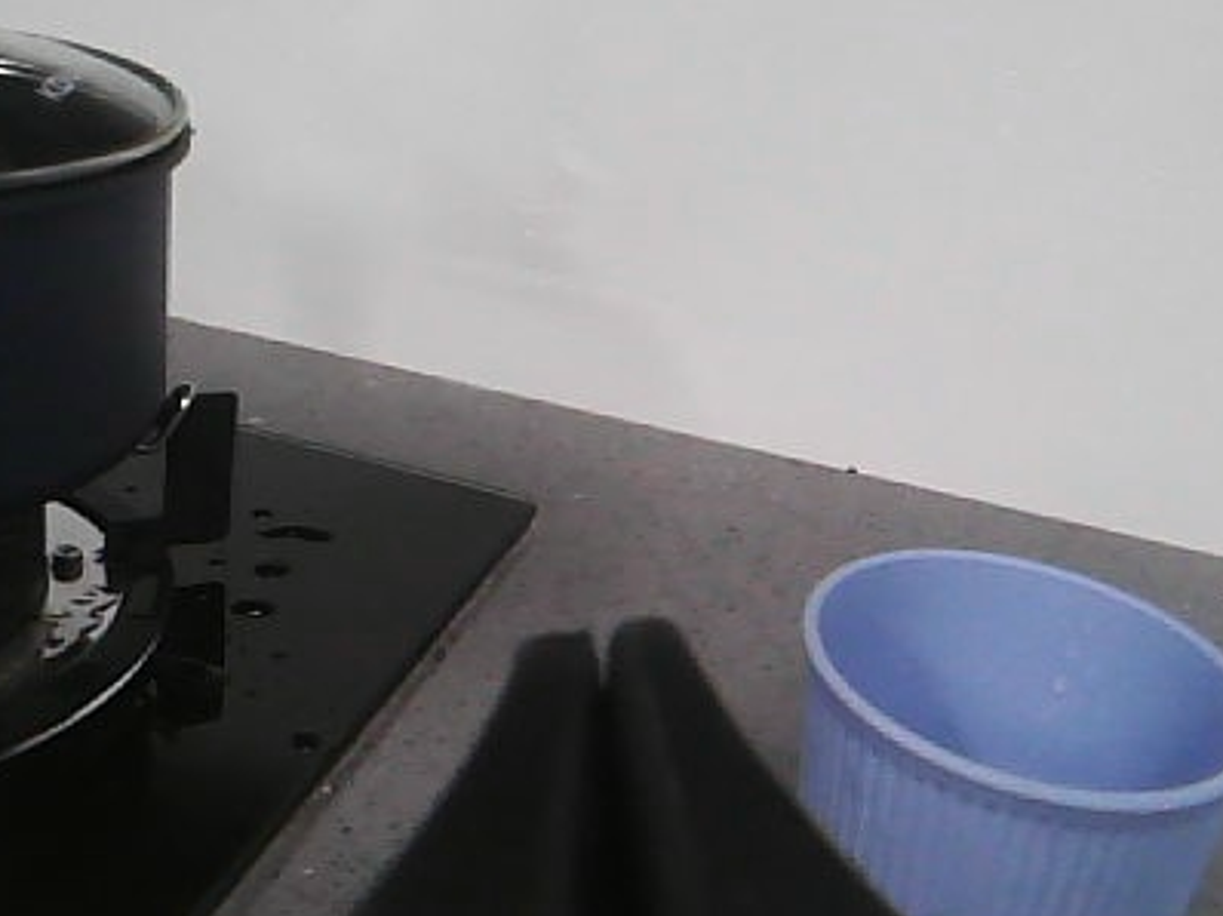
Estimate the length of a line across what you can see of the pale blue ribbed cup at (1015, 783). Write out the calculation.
Physical span ≈ 7.2 cm
Edges: (810, 684), (1203, 874)
Span in the image = √((1203 − 810)² + (874 − 684)²) = 437 px
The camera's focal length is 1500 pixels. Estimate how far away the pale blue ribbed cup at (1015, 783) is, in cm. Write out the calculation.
Depth = focal length × physical span / span in the image = 1500 × 7.2 / 437 = 24.7 cm
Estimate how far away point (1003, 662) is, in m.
0.321
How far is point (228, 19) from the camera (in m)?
0.633
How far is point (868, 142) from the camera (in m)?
0.580
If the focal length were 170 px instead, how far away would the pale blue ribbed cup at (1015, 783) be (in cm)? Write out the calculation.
Depth = focal length × physical span / span in the image = 170 × 7.2 / 437 = 2.8 cm
